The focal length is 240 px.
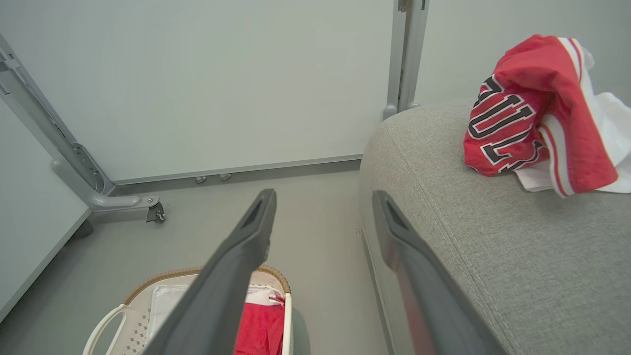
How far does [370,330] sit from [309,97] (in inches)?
22.40

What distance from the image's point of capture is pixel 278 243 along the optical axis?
0.638 metres

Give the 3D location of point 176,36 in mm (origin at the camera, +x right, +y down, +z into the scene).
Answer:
(-329, -333, 562)

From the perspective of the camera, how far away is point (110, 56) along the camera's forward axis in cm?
57.8

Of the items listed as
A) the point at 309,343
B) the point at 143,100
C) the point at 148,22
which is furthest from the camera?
the point at 143,100

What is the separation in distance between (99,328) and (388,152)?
518 millimetres

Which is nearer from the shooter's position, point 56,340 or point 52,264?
point 56,340

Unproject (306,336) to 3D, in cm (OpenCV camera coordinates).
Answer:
(-1.5, 31.0, 46.4)

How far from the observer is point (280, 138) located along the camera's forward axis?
742mm

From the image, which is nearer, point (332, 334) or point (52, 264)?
point (332, 334)

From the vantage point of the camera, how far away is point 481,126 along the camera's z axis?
0.247 m

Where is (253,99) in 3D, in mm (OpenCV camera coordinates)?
(-168, -214, 665)

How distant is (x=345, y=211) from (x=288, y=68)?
419mm

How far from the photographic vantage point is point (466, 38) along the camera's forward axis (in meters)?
0.590

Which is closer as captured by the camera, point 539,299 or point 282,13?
point 539,299

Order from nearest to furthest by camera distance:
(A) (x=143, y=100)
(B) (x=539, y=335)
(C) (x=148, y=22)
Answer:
(B) (x=539, y=335)
(C) (x=148, y=22)
(A) (x=143, y=100)

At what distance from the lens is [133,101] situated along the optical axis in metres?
0.652

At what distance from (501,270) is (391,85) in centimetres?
57.2

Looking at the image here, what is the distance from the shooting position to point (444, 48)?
1.980 ft

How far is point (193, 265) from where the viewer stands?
2.022ft

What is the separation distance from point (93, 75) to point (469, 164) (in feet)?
2.803

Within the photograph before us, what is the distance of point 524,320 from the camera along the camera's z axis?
16.5cm

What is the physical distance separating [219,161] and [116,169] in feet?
1.156
